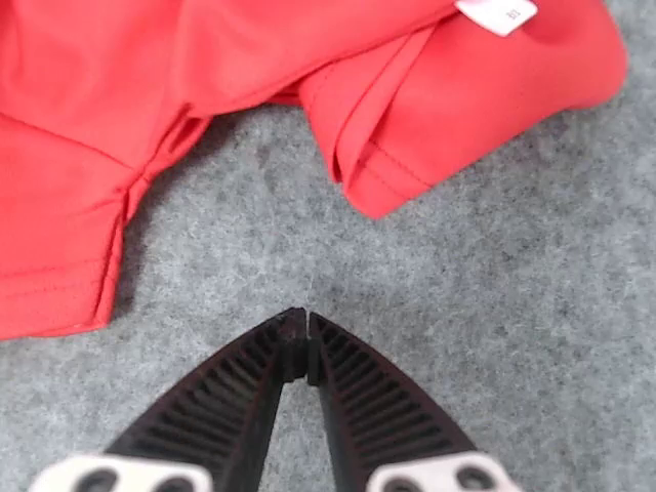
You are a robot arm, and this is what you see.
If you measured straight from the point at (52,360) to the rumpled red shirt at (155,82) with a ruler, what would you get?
8.6 cm.

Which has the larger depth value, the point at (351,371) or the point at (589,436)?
The point at (589,436).

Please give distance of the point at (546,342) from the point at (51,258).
14.5 cm.

